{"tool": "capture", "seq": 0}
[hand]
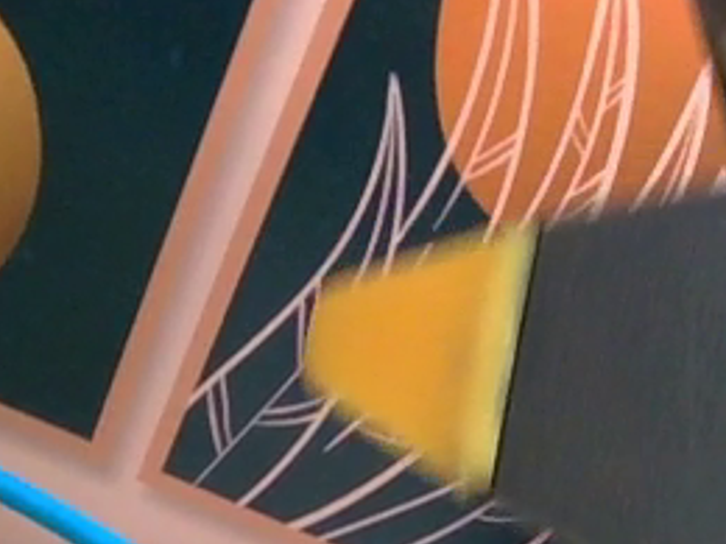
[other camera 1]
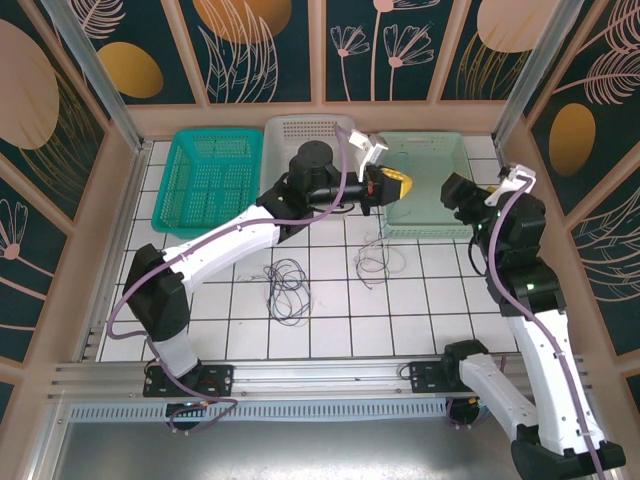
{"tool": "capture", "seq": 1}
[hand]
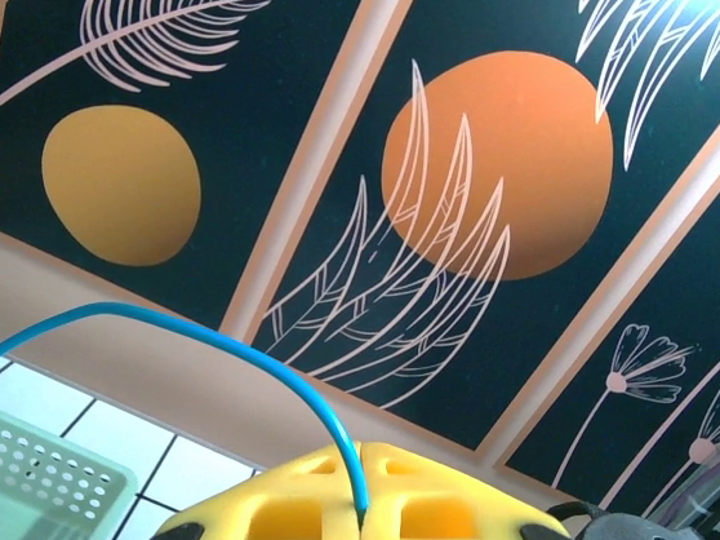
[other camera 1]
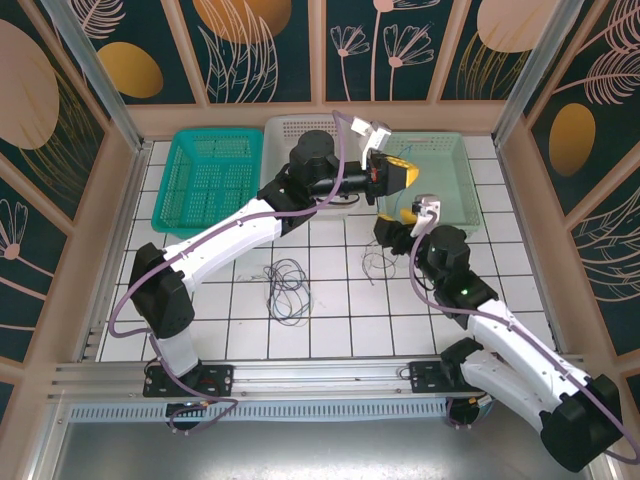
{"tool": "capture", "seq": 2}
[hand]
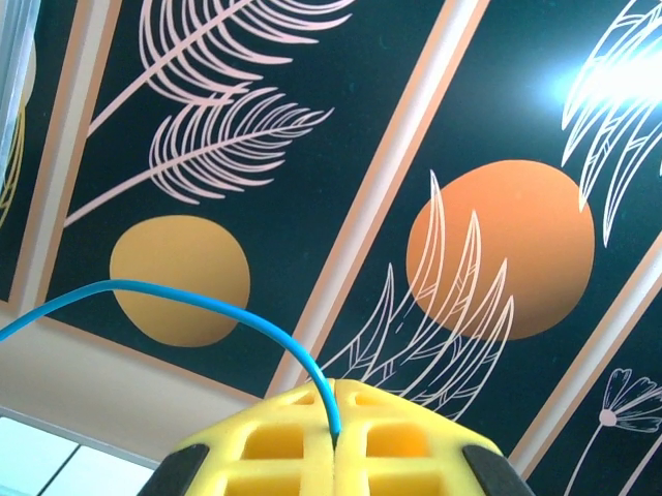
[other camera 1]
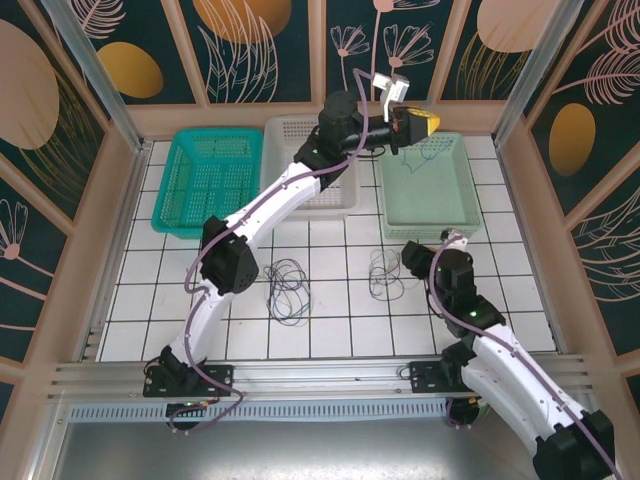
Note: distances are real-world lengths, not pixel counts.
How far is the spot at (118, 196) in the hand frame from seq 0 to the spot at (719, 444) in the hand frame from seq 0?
The spot at (118, 196) in the hand frame from seq 0 and the spot at (719, 444) in the hand frame from seq 0 sit about 17.8 in from each other.
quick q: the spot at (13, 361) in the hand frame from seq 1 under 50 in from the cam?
Yep.
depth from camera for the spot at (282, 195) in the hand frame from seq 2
The distance from the camera to the spot at (282, 195) in the hand frame from seq 2 is 18.8 in.
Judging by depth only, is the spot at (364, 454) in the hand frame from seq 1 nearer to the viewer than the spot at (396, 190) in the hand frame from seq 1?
Yep.
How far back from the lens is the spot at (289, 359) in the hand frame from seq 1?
By my estimate, the spot at (289, 359) in the hand frame from seq 1 is 23.9 in from the camera.
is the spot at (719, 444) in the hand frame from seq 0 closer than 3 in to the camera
Nope.
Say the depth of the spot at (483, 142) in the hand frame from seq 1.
The spot at (483, 142) in the hand frame from seq 1 has a depth from the camera of 19.8 in.
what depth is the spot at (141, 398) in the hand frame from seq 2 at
The spot at (141, 398) in the hand frame from seq 2 sits 21.6 in from the camera.
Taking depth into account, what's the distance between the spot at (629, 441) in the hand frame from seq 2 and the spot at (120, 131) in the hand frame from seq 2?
The distance from the spot at (629, 441) in the hand frame from seq 2 to the spot at (120, 131) in the hand frame from seq 2 is 30.4 in.
